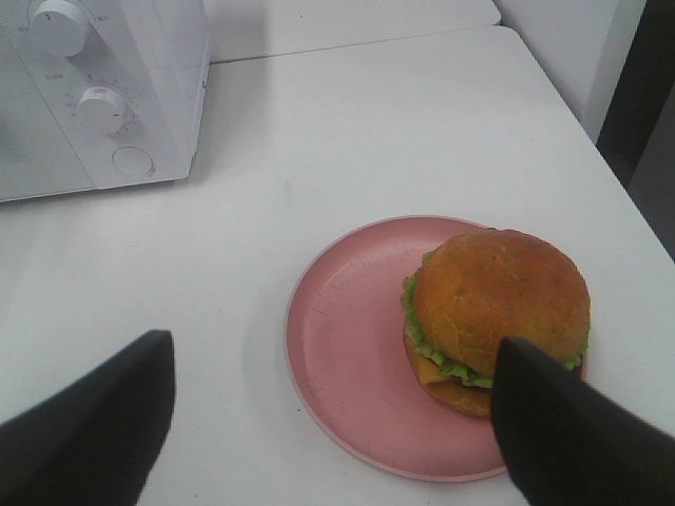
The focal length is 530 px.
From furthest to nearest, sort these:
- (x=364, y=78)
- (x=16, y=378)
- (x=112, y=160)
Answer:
(x=364, y=78), (x=112, y=160), (x=16, y=378)

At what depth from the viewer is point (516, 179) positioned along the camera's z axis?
495mm

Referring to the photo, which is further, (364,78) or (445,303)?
(364,78)

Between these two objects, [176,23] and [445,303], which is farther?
[176,23]

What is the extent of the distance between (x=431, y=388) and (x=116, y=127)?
337 mm

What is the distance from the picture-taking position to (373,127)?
57.1 centimetres

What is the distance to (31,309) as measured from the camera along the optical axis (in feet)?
1.490

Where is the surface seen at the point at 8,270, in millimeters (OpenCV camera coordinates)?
(-301, 33, 487)

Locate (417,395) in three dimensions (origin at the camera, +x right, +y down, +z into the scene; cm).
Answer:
(5.3, 10.9, 35.7)

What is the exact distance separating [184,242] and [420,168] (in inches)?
9.31

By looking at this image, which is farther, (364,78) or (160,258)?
(364,78)

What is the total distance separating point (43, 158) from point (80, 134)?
5.0 cm

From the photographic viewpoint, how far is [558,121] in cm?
54.4

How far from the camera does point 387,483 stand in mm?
329

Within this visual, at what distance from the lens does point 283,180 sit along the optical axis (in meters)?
0.527

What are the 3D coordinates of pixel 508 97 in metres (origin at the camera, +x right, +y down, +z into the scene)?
(0.187, -0.150, 0.581)

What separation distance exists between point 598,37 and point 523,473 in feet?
1.737

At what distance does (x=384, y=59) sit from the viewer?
65.8cm

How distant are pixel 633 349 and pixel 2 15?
51.7cm

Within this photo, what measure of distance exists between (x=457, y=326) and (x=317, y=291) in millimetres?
135

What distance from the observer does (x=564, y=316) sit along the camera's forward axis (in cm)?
30.1

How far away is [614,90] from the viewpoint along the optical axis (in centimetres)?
54.0

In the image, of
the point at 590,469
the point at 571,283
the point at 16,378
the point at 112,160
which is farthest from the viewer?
the point at 112,160
